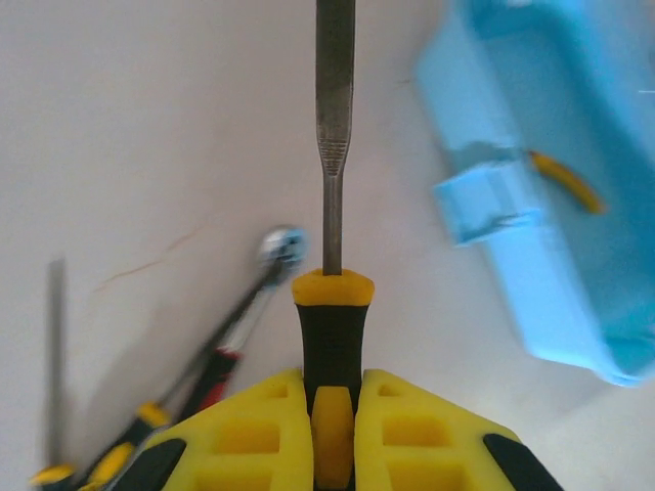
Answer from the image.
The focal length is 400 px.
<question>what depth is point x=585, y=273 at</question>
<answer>approximately 0.318 meters</answer>
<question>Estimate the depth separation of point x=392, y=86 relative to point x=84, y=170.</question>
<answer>approximately 0.061 meters</answer>
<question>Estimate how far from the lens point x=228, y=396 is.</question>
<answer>approximately 0.244 meters</answer>
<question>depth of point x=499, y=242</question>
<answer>approximately 0.280 meters</answer>
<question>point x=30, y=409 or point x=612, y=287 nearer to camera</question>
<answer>point x=30, y=409</answer>
